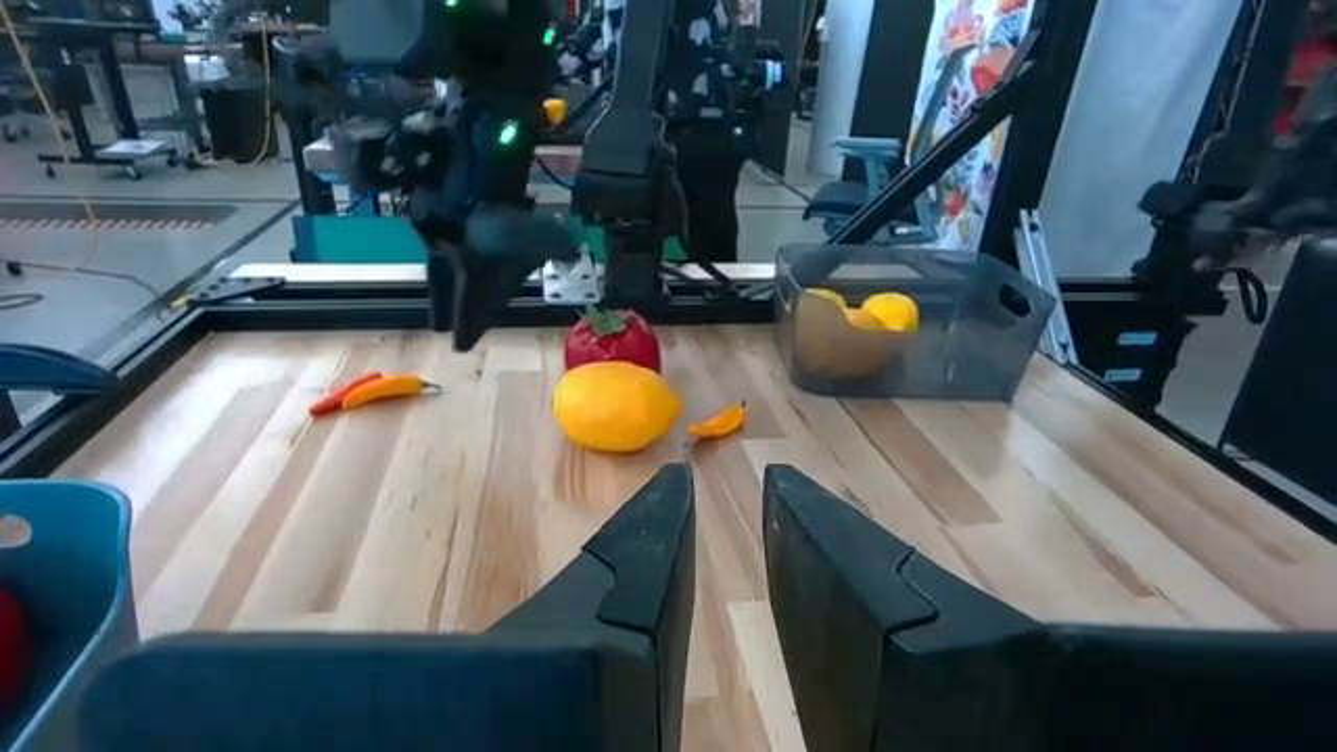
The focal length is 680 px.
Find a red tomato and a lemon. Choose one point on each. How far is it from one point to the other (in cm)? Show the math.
Red tomato: pixel (611, 335), depth ≈ 45.8 cm
Lemon: pixel (615, 404), depth ≈ 41.0 cm
Gap across the image ≈ 4.5 cm
Depth gap = 45.8 - 41.0 = 4.8 cm
Distance = sqrt(gap across the image^2 + depth gap^2) = sqrt(4.5^2 + 4.8^2) = 6.6 cm
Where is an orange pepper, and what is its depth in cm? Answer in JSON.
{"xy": [725, 420], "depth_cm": 46.0}
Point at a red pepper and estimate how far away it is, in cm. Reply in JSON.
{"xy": [326, 406], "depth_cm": 46.1}
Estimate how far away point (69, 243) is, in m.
3.523
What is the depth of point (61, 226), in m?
3.763
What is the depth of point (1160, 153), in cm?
225.6
